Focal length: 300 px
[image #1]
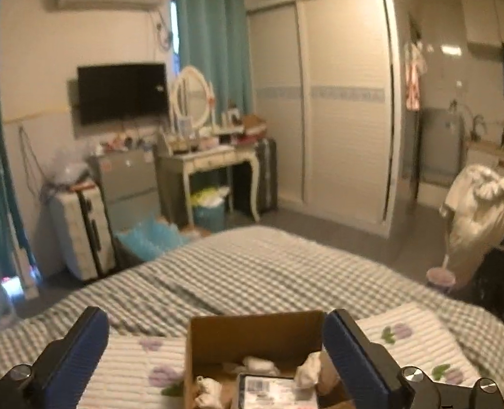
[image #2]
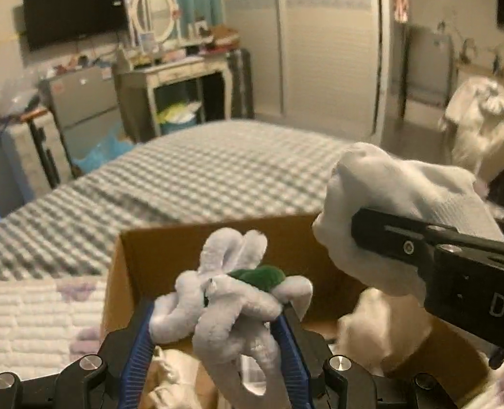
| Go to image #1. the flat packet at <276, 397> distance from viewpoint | 336 millimeters |
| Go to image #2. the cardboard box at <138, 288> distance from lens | 221 millimeters |
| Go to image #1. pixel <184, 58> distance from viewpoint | 2274 millimeters |
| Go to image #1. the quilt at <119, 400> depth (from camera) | 343 millimeters |
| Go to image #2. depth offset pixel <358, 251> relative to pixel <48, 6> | -1078 millimeters |
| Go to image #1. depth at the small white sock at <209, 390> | 378 millimeters |
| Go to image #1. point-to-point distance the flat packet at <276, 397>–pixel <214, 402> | 92 millimeters |
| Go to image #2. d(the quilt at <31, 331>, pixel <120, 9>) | 2186 millimeters |
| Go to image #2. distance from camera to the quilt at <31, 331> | 210 millimeters |
